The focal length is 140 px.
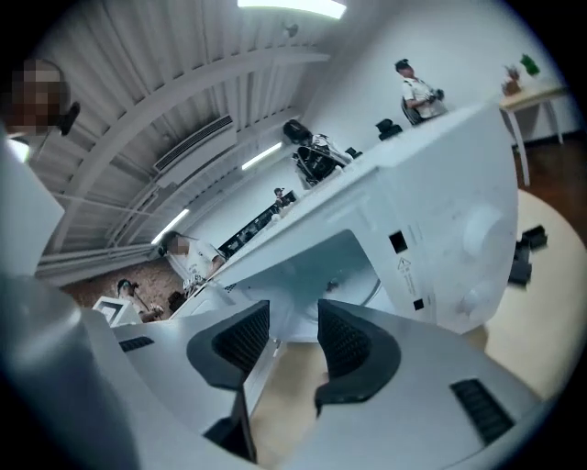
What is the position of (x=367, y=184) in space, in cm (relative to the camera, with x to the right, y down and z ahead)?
(5.6, -3.7, 9.4)

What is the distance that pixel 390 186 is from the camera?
0.084 metres

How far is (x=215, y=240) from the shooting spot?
151.28 inches

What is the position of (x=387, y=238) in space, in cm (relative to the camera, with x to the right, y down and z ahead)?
(8.5, 0.4, 11.0)

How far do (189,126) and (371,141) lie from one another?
323.8 centimetres

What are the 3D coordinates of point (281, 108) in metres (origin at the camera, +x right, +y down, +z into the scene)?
(-0.276, -2.977, 2.644)

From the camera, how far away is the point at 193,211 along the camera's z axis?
3457 mm

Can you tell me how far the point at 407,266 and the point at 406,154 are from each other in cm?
10.4

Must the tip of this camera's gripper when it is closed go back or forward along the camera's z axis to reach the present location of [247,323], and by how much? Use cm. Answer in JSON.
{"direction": "back", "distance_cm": 3.5}

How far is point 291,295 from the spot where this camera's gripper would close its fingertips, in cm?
32.2

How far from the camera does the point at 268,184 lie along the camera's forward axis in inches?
162.70

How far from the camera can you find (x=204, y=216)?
3.693 meters

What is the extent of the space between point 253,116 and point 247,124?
0.234 m

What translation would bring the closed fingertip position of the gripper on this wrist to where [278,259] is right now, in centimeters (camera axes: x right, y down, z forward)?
(-1.0, -2.2, 5.8)

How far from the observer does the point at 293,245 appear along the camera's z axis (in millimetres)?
147

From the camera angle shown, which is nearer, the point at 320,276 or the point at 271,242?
the point at 271,242

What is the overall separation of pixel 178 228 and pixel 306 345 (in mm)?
4536

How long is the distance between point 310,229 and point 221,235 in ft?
14.150

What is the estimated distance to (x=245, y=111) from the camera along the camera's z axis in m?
2.079

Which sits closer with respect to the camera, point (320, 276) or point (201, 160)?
point (320, 276)

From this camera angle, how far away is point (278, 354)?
0.276 meters

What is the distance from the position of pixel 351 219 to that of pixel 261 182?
4377mm

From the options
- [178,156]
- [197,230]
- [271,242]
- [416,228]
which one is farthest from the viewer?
[197,230]

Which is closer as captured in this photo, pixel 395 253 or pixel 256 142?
pixel 395 253

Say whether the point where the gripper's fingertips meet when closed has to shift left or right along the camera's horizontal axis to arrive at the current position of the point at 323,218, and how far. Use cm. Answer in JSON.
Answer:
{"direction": "right", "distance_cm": 3.4}

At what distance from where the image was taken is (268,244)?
15.6 centimetres

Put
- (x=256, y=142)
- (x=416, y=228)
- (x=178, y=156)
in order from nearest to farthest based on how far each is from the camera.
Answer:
(x=416, y=228)
(x=178, y=156)
(x=256, y=142)
